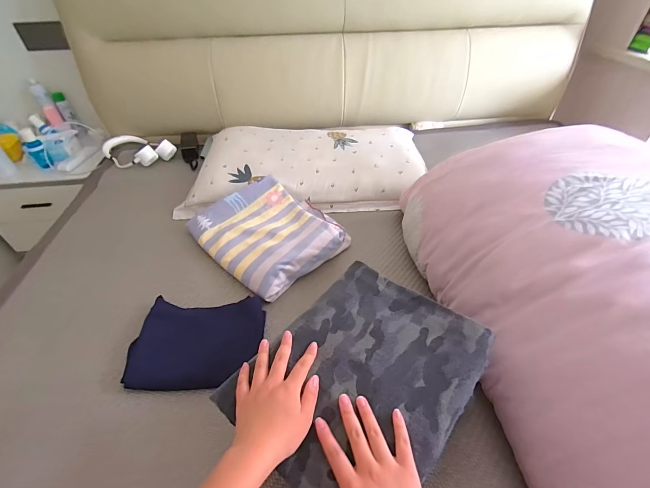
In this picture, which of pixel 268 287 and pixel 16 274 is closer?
pixel 268 287

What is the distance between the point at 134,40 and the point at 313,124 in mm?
796

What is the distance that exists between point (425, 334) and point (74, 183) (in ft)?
4.48

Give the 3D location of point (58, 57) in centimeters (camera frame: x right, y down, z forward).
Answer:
(-107.8, -75.3, 129.6)

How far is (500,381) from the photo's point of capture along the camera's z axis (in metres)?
0.45

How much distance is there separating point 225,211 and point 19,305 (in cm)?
45.8

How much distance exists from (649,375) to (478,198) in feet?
1.14

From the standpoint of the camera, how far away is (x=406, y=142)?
104.9 cm

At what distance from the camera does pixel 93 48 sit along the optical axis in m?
1.17

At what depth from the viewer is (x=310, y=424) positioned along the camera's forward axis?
37.5 centimetres

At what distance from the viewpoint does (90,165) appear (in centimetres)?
124.6

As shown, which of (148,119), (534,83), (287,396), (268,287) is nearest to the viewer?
(287,396)

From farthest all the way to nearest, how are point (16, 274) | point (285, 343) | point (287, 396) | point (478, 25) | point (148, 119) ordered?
point (148, 119) → point (478, 25) → point (16, 274) → point (285, 343) → point (287, 396)

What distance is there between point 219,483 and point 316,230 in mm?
499

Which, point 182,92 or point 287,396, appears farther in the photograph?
point 182,92

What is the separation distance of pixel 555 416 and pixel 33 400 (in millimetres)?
777

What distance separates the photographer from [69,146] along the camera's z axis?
4.071 ft

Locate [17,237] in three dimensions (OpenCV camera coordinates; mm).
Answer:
(-1211, -26, 1259)

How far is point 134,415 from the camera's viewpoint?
1.717ft

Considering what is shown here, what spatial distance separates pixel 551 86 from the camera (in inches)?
50.74

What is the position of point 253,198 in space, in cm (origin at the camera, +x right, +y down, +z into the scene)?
(-19.4, -12.3, 86.4)

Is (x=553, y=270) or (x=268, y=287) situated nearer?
(x=553, y=270)

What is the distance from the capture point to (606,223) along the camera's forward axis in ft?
1.57
